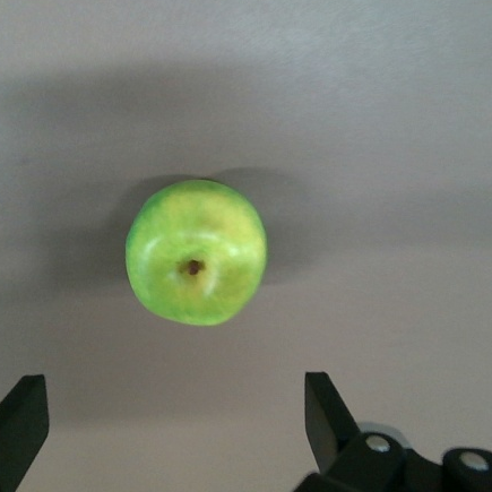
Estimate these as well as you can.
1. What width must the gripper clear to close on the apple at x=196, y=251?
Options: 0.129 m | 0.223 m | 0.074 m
0.074 m
